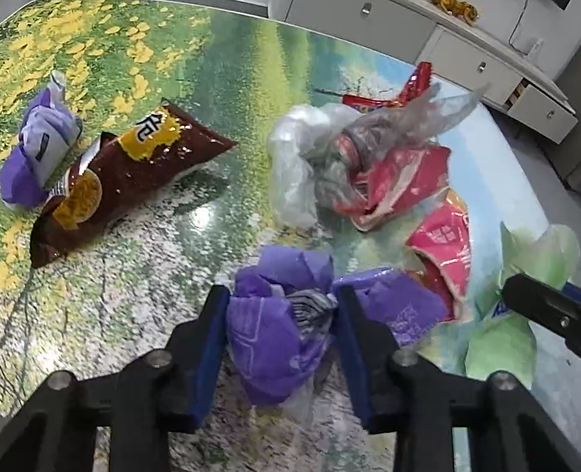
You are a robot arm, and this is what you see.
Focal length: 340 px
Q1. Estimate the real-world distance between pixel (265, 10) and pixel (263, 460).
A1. Just about 160.3 centimetres.

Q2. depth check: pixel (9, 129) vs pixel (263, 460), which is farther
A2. Farther: pixel (9, 129)

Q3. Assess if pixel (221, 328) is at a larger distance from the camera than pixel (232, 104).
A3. Nope.

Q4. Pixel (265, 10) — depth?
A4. Roughly 128.1 centimetres from the viewpoint.

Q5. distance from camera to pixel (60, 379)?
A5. Looks like 6.5 centimetres.

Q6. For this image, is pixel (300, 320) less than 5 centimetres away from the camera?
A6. Nope.

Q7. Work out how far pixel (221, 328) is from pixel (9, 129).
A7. My estimate is 18.2 centimetres.

